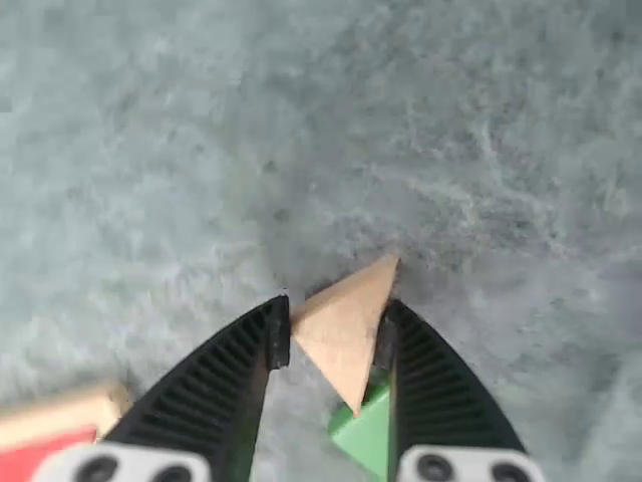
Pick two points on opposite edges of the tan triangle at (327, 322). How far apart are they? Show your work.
Actual span ≈ 2.3 cm
Endpoints: (292, 313), (375, 335)
Span in the image = √((375 − 292)² + (335 − 313)²) = 86 px
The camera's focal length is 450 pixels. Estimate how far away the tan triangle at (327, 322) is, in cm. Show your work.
Depth = focal length × actual span ÷ span in the image = 450 × 2.3 ÷ 86 = 12.0 cm
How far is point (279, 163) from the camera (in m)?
0.12
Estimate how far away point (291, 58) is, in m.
0.11
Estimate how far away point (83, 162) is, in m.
0.13
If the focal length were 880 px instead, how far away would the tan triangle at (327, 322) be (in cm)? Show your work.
Depth = focal length × actual span ÷ span in the image = 880 × 2.3 ÷ 86 = 23.5 cm
